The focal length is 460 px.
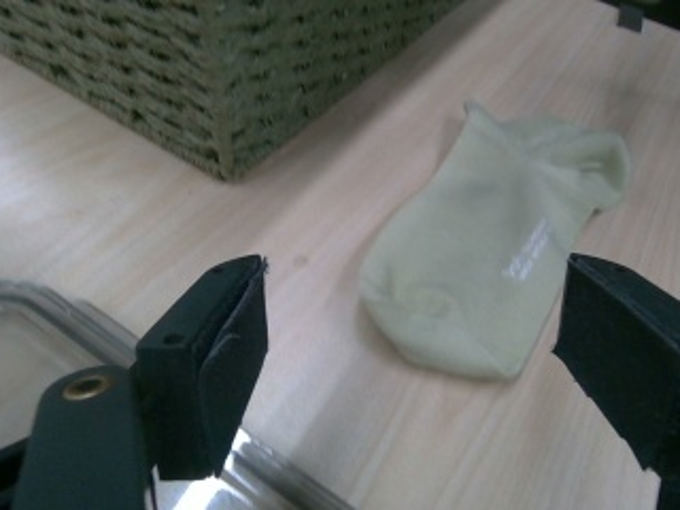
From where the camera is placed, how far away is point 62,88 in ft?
0.790

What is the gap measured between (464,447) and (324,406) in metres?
0.049

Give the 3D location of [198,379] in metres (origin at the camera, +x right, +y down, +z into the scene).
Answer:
(-0.020, 0.018, 0.068)

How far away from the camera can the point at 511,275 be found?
19.6 centimetres

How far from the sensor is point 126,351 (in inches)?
6.21

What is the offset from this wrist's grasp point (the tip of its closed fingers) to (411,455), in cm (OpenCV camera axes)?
(0.6, 5.8, 3.5)

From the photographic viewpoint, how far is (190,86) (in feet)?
0.602

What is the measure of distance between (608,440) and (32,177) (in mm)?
252

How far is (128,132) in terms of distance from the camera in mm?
228

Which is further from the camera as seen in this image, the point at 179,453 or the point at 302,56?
the point at 302,56

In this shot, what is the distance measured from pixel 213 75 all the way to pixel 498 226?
13.8 centimetres

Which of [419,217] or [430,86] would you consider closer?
[419,217]

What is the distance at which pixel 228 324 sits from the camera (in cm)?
8.0

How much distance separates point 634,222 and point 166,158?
0.232m

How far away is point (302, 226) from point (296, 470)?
9.9 centimetres

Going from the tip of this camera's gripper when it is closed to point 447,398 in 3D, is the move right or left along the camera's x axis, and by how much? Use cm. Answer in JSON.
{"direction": "right", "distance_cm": 2.1}

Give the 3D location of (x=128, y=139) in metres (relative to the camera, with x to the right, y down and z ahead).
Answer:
(-0.100, -0.055, 0.226)

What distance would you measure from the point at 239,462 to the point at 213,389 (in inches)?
3.20

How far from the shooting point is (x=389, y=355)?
169mm

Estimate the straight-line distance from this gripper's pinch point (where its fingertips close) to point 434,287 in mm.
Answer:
78

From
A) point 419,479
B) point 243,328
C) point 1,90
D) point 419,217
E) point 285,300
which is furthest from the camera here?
point 1,90

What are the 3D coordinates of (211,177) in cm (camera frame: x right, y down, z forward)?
(-5.8, -3.6, 21.5)

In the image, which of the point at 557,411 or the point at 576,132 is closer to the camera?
the point at 557,411

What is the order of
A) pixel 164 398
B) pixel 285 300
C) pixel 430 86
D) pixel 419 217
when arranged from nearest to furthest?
pixel 164 398, pixel 285 300, pixel 419 217, pixel 430 86

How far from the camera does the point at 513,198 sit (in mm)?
224

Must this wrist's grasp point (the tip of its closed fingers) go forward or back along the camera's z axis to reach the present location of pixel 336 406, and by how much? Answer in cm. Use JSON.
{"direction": "forward", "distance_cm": 4.3}

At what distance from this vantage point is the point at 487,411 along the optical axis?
15.9cm
